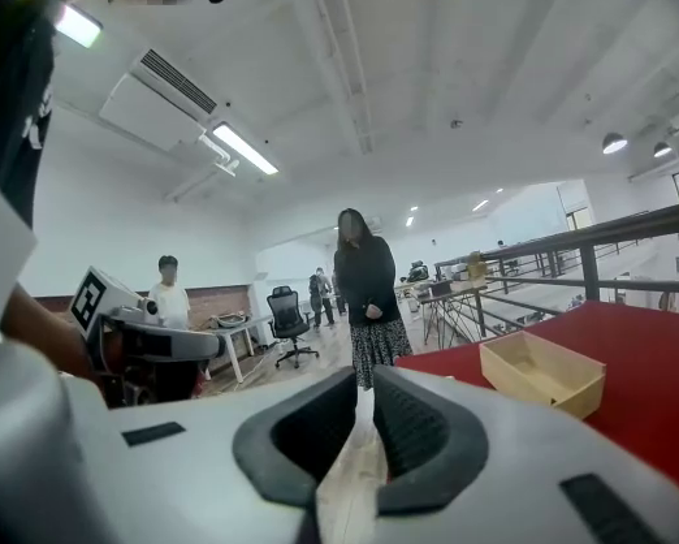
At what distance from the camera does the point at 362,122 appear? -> Roughly 2701 millimeters.
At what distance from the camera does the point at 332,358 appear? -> Roughly 2785 millimeters.
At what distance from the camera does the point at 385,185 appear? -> Roughly 3470 millimeters.
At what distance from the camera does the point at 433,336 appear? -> Roughly 2573 millimeters.
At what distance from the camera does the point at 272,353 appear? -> Roughly 3578 millimeters.
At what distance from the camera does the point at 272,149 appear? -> Roughly 2949 millimeters.
